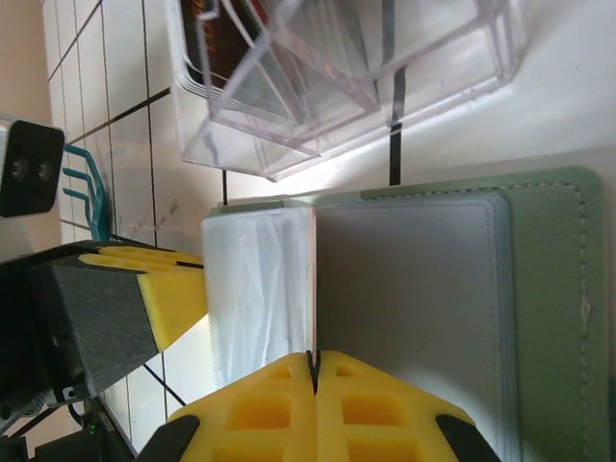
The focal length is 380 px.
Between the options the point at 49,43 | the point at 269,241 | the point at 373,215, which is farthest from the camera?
the point at 49,43

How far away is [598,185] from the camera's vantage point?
7.4cm

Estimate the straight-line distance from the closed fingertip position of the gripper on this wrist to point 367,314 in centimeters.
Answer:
3.4

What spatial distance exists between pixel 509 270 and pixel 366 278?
1.71 inches

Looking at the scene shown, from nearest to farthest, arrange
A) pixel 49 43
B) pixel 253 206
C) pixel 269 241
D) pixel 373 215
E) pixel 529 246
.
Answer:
pixel 529 246, pixel 373 215, pixel 269 241, pixel 253 206, pixel 49 43

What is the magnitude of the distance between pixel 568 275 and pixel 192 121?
0.185 meters

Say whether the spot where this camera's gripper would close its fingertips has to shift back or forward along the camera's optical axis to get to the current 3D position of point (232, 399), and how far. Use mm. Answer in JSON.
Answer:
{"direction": "back", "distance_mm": 24}

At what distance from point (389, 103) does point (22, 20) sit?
27.12 inches

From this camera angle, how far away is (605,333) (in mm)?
75

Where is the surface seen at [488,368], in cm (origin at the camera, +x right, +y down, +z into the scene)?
(4.5, 3.3, 9.4)

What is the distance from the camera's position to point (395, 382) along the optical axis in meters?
0.074

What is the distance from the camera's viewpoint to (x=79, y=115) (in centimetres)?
41.2

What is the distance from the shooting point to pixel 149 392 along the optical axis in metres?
0.305

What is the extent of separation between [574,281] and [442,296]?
0.031 meters

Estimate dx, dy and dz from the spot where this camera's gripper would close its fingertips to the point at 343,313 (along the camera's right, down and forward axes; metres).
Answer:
(0.010, -0.008, 0.035)

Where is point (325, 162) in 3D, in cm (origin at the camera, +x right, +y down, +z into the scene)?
(0.6, -2.5, 13.0)

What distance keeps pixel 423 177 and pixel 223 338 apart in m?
0.112

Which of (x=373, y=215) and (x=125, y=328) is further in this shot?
(x=125, y=328)

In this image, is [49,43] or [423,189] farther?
[49,43]

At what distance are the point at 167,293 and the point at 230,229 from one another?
0.127 ft

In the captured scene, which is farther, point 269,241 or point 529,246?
point 269,241

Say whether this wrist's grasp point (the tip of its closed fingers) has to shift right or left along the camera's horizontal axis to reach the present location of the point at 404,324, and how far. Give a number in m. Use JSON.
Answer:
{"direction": "right", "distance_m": 0.026}

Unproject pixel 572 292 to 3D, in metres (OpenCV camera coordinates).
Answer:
(0.055, 0.012, 0.079)

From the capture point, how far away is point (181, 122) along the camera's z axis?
215 millimetres

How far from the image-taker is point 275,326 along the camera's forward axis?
142mm

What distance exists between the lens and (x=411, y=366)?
0.110 meters

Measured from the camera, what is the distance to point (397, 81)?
4.19 inches
